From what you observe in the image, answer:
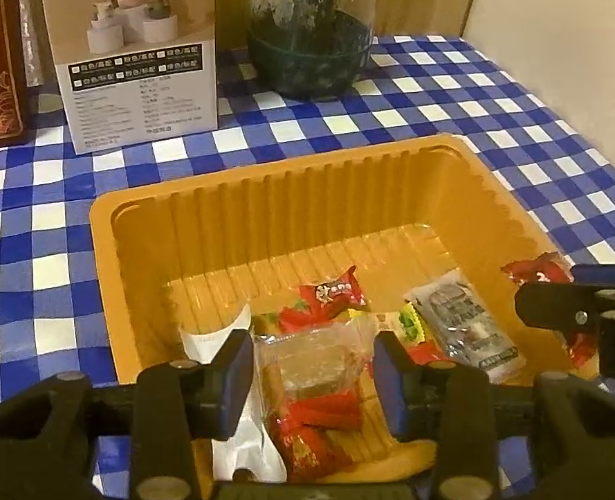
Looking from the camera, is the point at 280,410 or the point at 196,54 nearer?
the point at 280,410

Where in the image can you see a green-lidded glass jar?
(311, 15)

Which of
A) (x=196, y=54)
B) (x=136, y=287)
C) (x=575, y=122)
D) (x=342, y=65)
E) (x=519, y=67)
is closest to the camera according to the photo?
(x=136, y=287)

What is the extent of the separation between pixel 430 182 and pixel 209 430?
1.044 ft

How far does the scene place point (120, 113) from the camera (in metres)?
0.404

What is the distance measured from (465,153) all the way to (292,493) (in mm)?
344

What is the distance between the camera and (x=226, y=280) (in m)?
0.346

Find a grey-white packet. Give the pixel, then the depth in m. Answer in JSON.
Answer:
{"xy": [460, 324], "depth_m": 0.317}

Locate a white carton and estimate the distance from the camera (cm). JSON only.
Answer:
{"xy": [135, 35], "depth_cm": 35.7}

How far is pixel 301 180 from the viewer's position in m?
0.342

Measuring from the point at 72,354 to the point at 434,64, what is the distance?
52.0cm

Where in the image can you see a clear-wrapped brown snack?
(308, 371)

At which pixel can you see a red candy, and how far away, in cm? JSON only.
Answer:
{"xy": [328, 296], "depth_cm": 32.7}

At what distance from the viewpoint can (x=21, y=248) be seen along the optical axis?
0.340 metres

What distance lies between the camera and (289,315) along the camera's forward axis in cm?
29.8

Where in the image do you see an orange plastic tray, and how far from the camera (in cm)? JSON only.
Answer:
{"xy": [274, 178], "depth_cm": 33.2}

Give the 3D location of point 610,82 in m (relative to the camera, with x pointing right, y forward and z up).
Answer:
(0.336, 0.478, 0.180)

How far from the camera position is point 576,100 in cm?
53.1

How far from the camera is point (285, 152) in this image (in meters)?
0.446

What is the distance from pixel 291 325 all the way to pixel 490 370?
12.5 centimetres

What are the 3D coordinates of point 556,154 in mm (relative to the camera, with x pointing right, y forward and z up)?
(267, 500, 100)

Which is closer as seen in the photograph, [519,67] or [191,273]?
[191,273]

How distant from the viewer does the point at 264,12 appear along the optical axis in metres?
0.438
